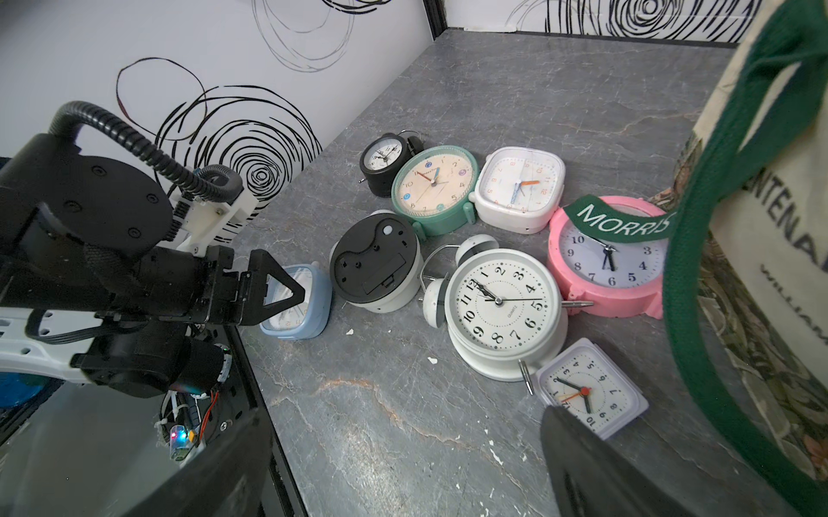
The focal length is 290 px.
Suppose the image were accidentally flipped horizontally. Would the blue alarm clock at column 300, row 322 then show up to the left or right of the pink clock at column 610, row 273? Answer: right
If someone blew on the pink clock at column 610, row 273 from the side facing the middle of the photo, which way would it drift in the image, left or right? Answer: right
